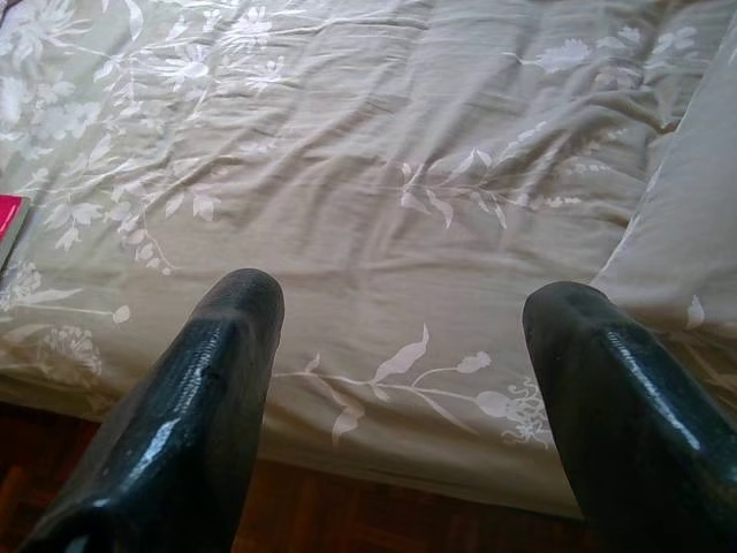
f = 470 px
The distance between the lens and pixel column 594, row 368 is 7.2 cm.
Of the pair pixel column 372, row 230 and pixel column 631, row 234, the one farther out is pixel column 372, row 230.
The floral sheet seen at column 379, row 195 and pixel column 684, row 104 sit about 36.1 cm from each other.
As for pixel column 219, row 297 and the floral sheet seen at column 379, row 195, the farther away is the floral sheet seen at column 379, row 195.
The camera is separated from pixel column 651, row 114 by 51.5 cm.
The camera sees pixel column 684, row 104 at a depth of 51.5 cm.
